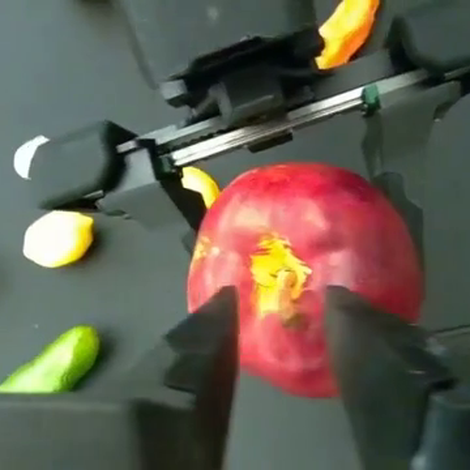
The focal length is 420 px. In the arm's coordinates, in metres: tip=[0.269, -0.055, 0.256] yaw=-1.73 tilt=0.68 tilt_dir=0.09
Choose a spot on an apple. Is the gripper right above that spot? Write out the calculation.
Apple: at (282, 332)
Spot straight below the gripper: (288, 318)
Gap right in the image ≈ -0.002 m
Gap up in the image ≈ -0.004 m
Image right, in the arm's axes = (cos(yaw), sin(yaw)) = (cos(-1.73), sin(-1.73)) = (-0.159, -0.987)
Image up, in the arm's axes = (-sin(yaw), cos(yaw)) = (0.987, -0.159)
Move = gap right × image right + gap up × image up = -0.002 × (-0.159, -0.987) + (-0.004) × (0.987, -0.159) = (-0.004, 0.003) m
Target = tip + move = (0.269, -0.055) + (-0.004, 0.003) = (0.265, -0.052) m
Length of the move = √((-0.004)² + 0.003²) = 0.005 m
Lined up (within 0.02 m)? 0.005 < 0.02, so yes
